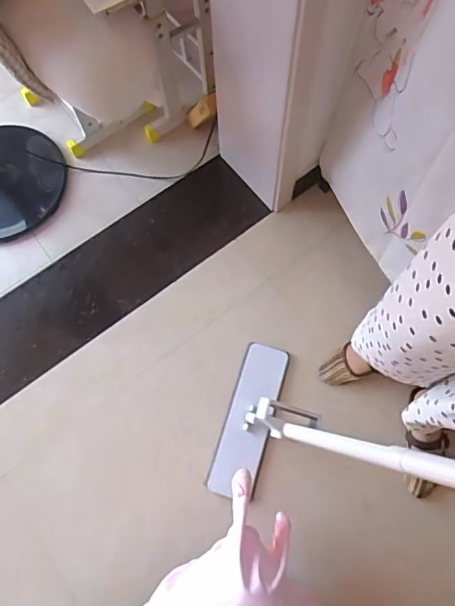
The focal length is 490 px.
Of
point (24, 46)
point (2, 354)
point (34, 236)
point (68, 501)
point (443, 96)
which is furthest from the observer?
point (34, 236)

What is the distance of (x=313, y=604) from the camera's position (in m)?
1.067

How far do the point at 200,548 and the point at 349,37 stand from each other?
44.02 inches

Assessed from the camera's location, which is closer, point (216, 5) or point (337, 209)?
point (216, 5)

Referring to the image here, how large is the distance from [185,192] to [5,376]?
0.680 metres

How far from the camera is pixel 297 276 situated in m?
1.285

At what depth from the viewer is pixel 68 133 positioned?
4.754 ft

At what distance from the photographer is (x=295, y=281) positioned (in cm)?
128.1

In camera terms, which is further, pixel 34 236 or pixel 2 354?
pixel 34 236

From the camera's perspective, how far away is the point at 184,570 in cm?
92.0

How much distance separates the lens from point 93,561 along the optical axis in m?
1.104

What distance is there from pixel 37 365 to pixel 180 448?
1.373 feet

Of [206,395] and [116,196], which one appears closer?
[206,395]

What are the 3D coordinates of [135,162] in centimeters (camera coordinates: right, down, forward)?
(-27.7, -42.7, 146.6)

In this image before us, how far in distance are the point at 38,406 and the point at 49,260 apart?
40.8 cm

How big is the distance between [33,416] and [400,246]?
0.930 metres

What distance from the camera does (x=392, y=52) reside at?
32.96 inches

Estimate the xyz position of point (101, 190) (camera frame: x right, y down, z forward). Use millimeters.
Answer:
(-368, -332, 1426)

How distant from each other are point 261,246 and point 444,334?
0.747 metres

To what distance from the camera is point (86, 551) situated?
1.110 metres

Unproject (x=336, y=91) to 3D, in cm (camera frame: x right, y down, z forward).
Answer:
(24.7, -47.7, 107.5)

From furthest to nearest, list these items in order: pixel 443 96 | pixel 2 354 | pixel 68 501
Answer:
pixel 2 354, pixel 68 501, pixel 443 96

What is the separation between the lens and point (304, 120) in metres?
1.103
